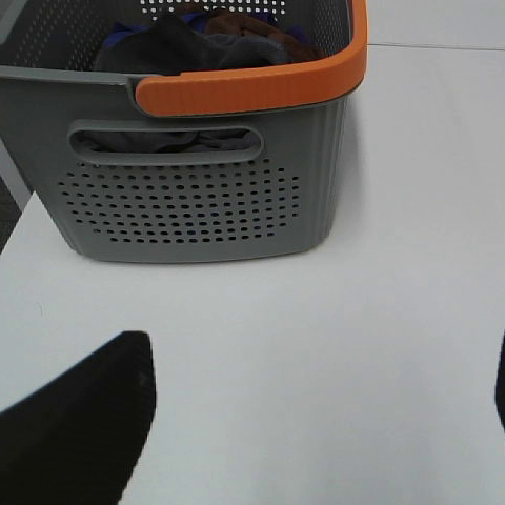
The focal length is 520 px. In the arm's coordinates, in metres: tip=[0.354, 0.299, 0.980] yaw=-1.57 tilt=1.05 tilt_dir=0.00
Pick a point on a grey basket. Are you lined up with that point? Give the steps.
Grey basket: at (258, 202)
Spot straight below the gripper: below the image
Error right in the image ≈ -0.045 m
Error up in the image ≈ 0.202 m
Image right, in the arm's axes = (cos(yaw), sin(yaw)) = (cos(-1.57), sin(-1.57)) = (0.001, -1.000)
Image up, in the arm's axes = (-sin(yaw), cos(yaw)) = (1.000, 0.001)
Move = error right * image right + error up * image up = -0.045 * (0.001, -1.000) + 0.202 * (1.000, 0.001) = (0.202, 0.045) m
New position = tip + move = (0.354, 0.299) + (0.202, 0.045) = (0.556, 0.344) m
Distance to move = sqrt(0.202^2 + 0.045^2) = 0.207 m
Lined up (within 0.02 m)? 0.207 >= 0.02, so no
